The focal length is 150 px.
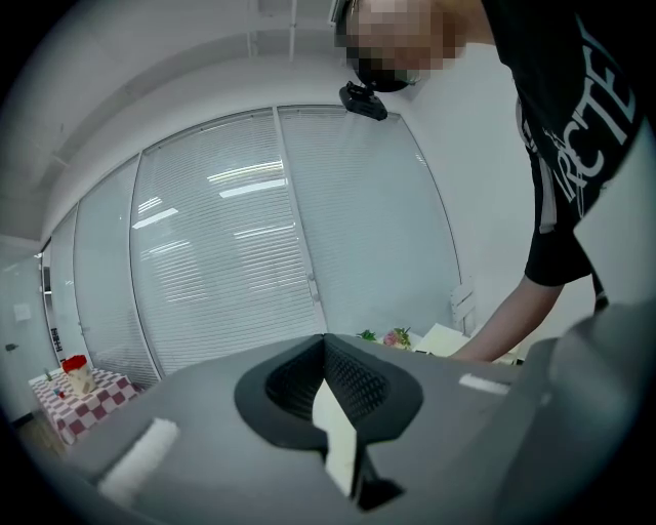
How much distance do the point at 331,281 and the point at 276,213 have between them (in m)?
0.457

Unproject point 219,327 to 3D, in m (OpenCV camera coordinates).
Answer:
(-0.538, 0.332, 0.654)

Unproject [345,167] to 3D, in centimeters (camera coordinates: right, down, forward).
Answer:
(11.9, -58.8, 87.3)

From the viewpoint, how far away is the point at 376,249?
873 millimetres

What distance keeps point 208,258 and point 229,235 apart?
0.524ft

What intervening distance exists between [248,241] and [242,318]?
385 mm

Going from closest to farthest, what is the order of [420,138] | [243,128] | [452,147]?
[243,128] < [452,147] < [420,138]

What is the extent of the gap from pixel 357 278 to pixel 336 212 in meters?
0.382

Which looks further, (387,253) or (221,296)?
(387,253)

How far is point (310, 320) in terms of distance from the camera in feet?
2.498

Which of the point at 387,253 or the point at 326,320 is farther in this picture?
the point at 387,253

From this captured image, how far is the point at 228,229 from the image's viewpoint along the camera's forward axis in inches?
27.56

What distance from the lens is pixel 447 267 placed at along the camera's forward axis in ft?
3.280

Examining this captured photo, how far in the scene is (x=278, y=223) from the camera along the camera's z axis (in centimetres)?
76.0

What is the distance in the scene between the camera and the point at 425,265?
949mm

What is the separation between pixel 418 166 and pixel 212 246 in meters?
1.520

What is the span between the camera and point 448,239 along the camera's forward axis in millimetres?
1024

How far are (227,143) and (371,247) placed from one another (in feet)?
3.618

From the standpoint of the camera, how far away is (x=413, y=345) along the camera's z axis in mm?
663

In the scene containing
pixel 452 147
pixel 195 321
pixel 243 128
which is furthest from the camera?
pixel 452 147

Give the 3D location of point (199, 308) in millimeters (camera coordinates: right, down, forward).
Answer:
(-646, 235, 637)

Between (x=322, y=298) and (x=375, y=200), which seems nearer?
(x=322, y=298)

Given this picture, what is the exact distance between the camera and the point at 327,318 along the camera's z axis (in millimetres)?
784
